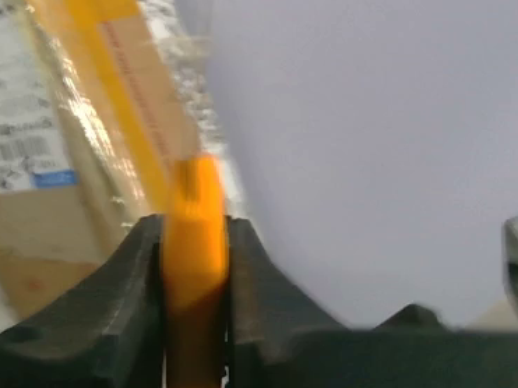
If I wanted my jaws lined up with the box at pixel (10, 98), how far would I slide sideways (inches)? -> left by 5.0 inches
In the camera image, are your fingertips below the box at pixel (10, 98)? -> yes
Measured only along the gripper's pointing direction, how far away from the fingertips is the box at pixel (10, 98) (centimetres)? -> 17.0 centimetres
